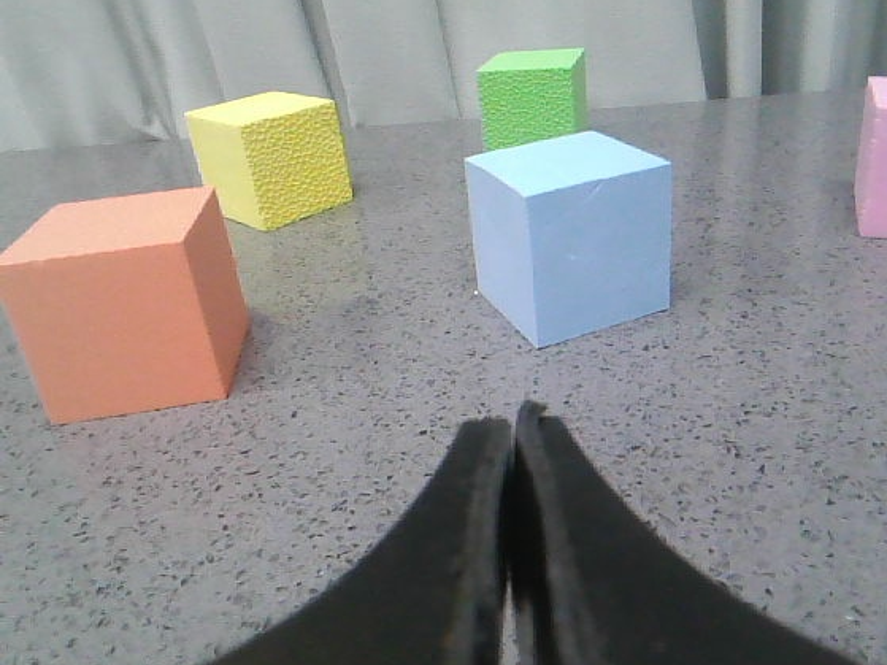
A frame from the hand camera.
The orange cube at (121, 295) and the yellow cube at (270, 149) are 7.1 inches apart.
To grasp the pale blue block, the gripper must open about 3.2 inches.
The estimated width of the yellow cube at (270, 149) is 3.2 inches.
The orange cube at (121, 295) appears at a camera distance of 10.2 inches.
